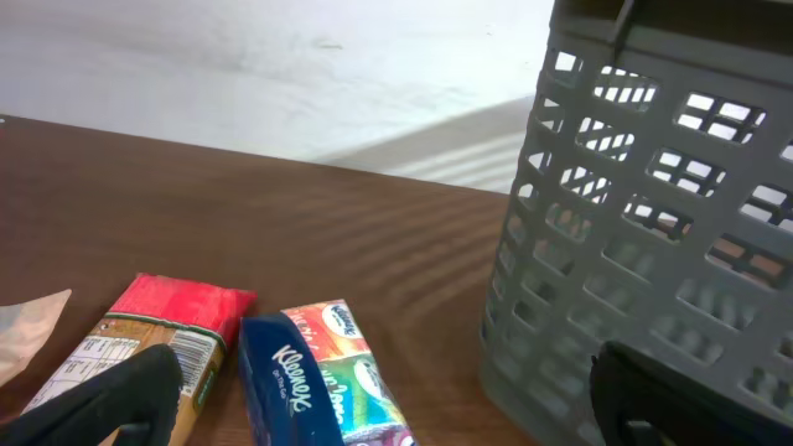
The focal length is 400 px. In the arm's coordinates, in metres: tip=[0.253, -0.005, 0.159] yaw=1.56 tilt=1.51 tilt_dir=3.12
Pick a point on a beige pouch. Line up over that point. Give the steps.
Beige pouch: at (29, 317)
Going straight down, the gripper lands: below the image
Offset right in the image ≈ -0.212 m
Offset up in the image ≈ 0.127 m
Image right, in the arm's axes = (cos(yaw), sin(yaw)) = (cos(1.56), sin(1.56)) = (0.011, 1.000)
Image up, in the arm's axes = (-sin(yaw), cos(yaw)) = (-1.000, 0.011)
Move = offset right × image right + offset up × image up = -0.212 × (0.011, 1.000) + 0.127 × (-1.000, 0.011) = (-0.129, -0.211) m
New position = tip + move = (0.253, -0.005) + (-0.129, -0.211) = (0.124, -0.216) m
Length of the move = √((-0.129)² + (-0.211)²) = 0.247 m
Lined up before the move (within 0.02 m)? 0.247 ≥ 0.02, so no
